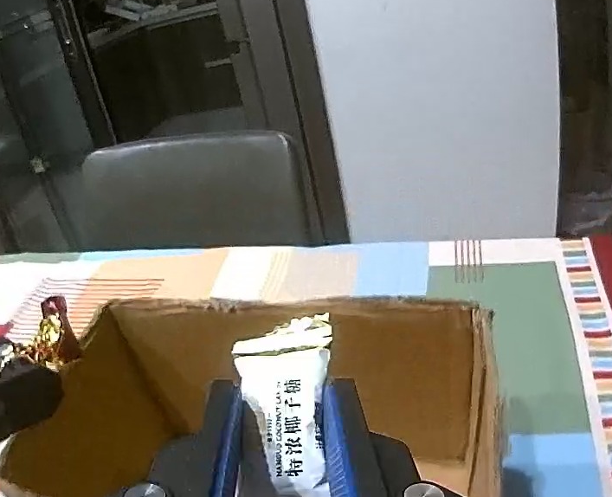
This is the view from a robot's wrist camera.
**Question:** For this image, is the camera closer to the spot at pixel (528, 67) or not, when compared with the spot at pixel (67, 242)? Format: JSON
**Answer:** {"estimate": true}

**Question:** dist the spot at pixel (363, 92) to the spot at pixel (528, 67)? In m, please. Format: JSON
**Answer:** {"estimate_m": 0.42}

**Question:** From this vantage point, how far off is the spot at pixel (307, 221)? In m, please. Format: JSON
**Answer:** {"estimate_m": 0.69}

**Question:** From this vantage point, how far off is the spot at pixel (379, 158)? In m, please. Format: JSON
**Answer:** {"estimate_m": 1.40}

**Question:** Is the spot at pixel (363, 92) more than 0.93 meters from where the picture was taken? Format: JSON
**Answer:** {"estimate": true}

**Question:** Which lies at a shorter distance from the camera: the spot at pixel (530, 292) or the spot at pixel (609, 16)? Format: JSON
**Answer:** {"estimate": "spot at pixel (530, 292)"}

